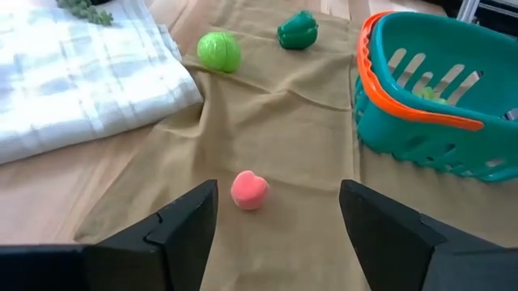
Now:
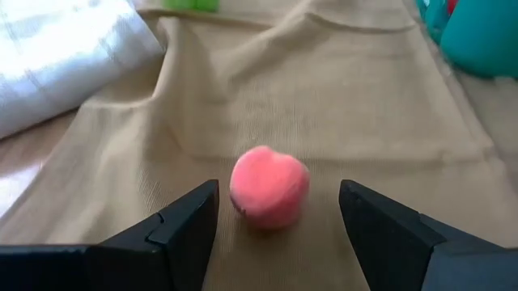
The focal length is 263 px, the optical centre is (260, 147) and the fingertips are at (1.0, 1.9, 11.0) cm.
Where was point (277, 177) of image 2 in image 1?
[254, 186]
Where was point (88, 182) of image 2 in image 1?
[156, 171]
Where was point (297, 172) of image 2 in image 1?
[263, 186]
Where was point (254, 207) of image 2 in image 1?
[242, 198]
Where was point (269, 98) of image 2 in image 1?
[257, 140]
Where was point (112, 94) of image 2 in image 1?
[172, 122]
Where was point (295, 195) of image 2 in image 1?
[260, 195]
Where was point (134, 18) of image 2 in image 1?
[190, 80]
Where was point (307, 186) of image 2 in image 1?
[267, 192]
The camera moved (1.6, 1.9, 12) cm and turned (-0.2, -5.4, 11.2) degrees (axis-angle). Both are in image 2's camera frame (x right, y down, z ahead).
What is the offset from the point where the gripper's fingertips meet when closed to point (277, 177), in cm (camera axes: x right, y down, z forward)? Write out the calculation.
Same point in image 1: (254, 186)
Lens distortion: small
Without the rotation = (254, 186) rotated by (0.2, 5.4, -11.2) degrees = (286, 183)
Parallax in x = 286 - 277 = 9 px, too small to triangulate
Depth ~ 9.8 cm
Right of the camera = (x - centre x) * depth / focal length = (277 - 260) * 9.8 / 263 = 0.6 cm
Down from the camera = (y - centre y) * depth / focal length = (177 - 147) * 9.8 / 263 = 1.1 cm
From the fingertips = (right, down, depth) - fingertips = (0.6, 1.1, 9.8) - (1.0, 1.9, 11.0) = (-0.4, -0.8, -1.2) cm
Between the fingers? maybe
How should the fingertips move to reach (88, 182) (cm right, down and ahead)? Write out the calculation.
Same point in image 1: (156, 171)
Lens distortion: small
Without the rotation = (156, 171) rotated by (0.2, 5.4, -11.2) degrees = (190, 186)
Parallax in x = 190 - 88 = 102 px
Pixels from centre = 190 - 260 = -70 px
Depth = (focal length * move right - pixels from centre * move ahead) / parallax = (263 * 1.6 - (-70) * 12) / 102 = (420.8 - (-840)) / 102 = 1260.8 / 102 = 12.4 cm
Right of the camera = (x - centre x) * depth / focal length = (88 - 260) * 12.4 / 263 = -8.1 cm
Down from the camera = (y - centre y) * depth / focal length = (182 - 147) * 12.4 / 263 = 1.7 cm
From the fingertips = (right, down, depth) - fingertips = (-8.1, 1.7, 12.4) - (1.0, 1.9, 11.0) = (-9.1, -0.2, 1.4) cm
Between the fingers? no
